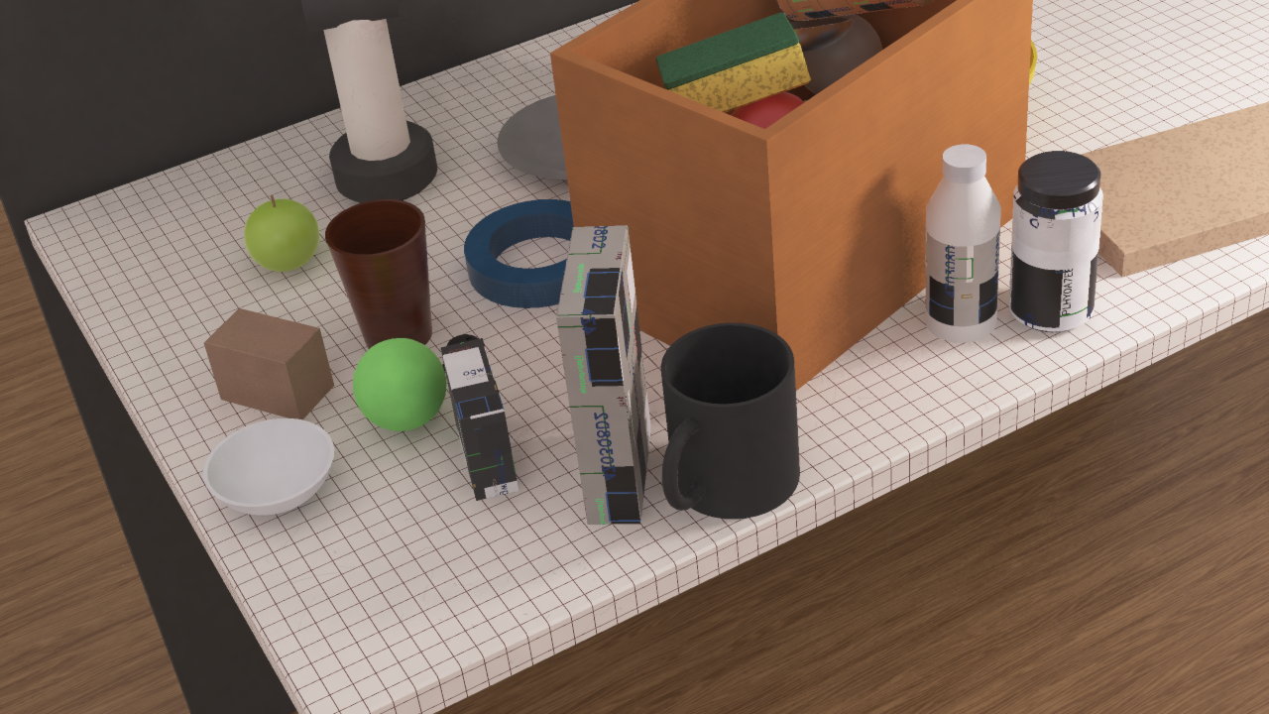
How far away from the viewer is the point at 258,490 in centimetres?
128.6

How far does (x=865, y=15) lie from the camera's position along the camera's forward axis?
1470 millimetres

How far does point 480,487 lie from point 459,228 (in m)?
0.336

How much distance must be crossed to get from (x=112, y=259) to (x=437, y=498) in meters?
0.442

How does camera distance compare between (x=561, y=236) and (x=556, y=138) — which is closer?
(x=561, y=236)

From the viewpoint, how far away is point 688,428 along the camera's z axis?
1171 millimetres

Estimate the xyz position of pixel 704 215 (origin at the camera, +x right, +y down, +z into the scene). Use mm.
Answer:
(48, -97, 1264)

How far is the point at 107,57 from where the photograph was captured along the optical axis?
157.1 centimetres

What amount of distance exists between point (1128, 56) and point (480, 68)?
59.4 cm

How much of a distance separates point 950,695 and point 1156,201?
77.2cm

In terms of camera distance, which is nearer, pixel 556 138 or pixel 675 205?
pixel 675 205

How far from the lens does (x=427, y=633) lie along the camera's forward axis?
117.0 centimetres

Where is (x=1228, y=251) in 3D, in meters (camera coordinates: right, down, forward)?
(0.454, -0.081, 1.403)

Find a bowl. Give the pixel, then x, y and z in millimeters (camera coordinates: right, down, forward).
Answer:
[270,466], at (-259, 78, 1305)

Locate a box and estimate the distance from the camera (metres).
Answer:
(270,364), 1.321 metres

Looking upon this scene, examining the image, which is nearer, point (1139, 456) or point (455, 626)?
point (455, 626)

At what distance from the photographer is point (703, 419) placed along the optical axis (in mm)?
1175

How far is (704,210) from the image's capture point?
1261 mm

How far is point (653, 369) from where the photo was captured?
1.357 meters
